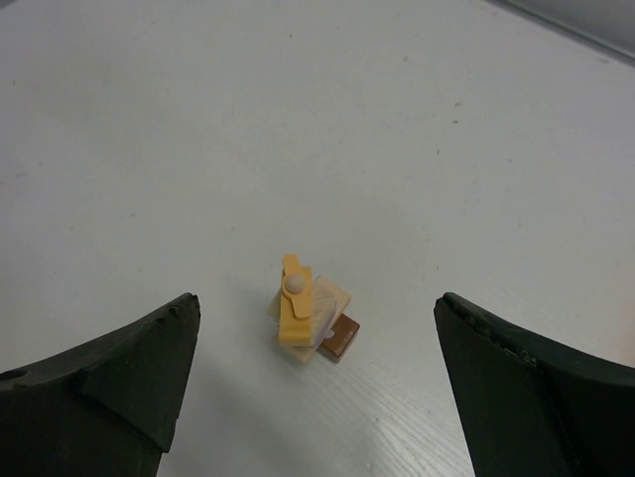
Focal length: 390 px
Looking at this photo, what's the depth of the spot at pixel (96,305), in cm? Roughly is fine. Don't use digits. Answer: thirty-three centimetres
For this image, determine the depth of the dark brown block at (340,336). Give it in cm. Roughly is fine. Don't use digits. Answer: twenty-eight centimetres
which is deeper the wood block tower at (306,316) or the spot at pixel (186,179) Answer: the spot at pixel (186,179)
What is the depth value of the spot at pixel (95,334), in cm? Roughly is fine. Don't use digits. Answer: thirty-two centimetres
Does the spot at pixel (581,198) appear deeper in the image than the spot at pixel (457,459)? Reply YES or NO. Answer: YES
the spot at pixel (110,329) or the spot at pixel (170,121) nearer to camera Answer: the spot at pixel (110,329)
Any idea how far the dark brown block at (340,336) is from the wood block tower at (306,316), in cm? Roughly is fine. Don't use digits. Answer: eleven centimetres
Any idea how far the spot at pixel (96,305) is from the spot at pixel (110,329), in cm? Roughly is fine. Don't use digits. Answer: three centimetres
